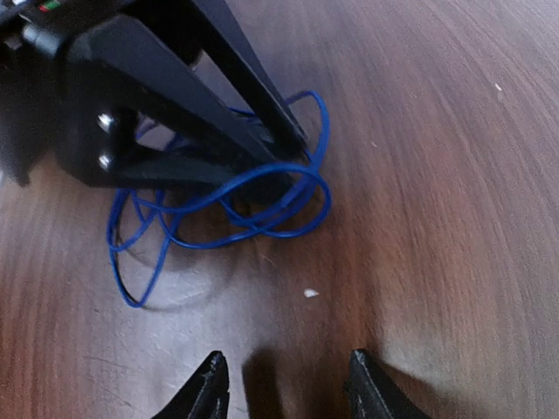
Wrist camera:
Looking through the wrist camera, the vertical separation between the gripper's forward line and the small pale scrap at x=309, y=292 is 1.3 cm up.
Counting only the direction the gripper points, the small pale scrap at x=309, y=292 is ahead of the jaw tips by 2.5 cm.
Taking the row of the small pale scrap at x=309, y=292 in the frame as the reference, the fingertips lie below it.
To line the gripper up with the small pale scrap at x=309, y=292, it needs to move 0.8 cm to the right.
